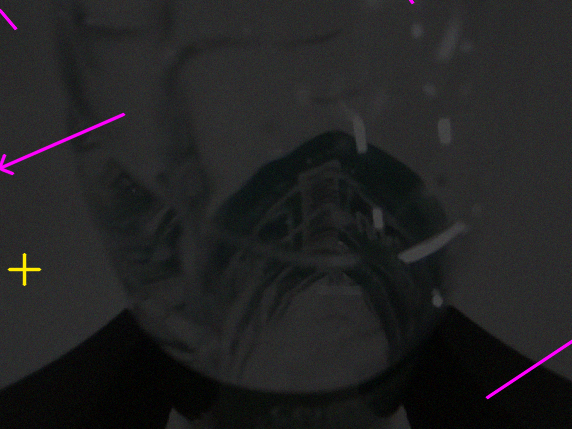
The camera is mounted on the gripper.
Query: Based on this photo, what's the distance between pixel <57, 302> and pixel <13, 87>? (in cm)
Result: The distance is about 13.3 cm.
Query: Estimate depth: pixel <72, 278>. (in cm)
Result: The depth is 28.1 cm.
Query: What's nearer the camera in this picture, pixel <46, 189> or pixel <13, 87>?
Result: Closer: pixel <13, 87>
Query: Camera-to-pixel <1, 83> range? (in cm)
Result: 20.8 cm.
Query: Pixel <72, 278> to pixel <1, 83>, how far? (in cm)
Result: Approximately 12.8 cm.
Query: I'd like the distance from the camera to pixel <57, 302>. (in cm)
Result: That's 27.4 cm.
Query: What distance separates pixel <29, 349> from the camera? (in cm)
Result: It's roughly 26.4 cm from the lens.
